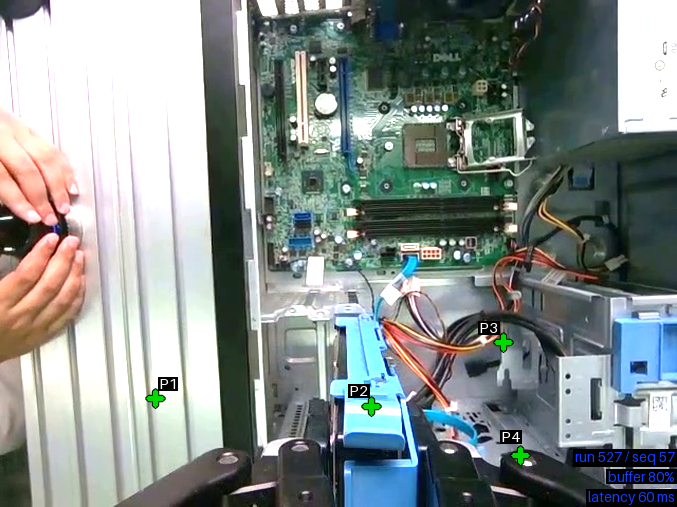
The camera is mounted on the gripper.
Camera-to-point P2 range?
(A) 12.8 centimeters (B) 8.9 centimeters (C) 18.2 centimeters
(A) 12.8 centimeters

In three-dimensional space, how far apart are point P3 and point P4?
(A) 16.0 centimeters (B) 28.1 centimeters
(B) 28.1 centimeters

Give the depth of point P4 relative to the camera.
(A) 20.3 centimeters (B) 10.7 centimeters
(B) 10.7 centimeters

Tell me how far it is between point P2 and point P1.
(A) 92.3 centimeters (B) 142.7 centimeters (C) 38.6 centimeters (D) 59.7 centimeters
(C) 38.6 centimeters

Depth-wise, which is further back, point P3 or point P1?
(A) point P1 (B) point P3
(A) point P1

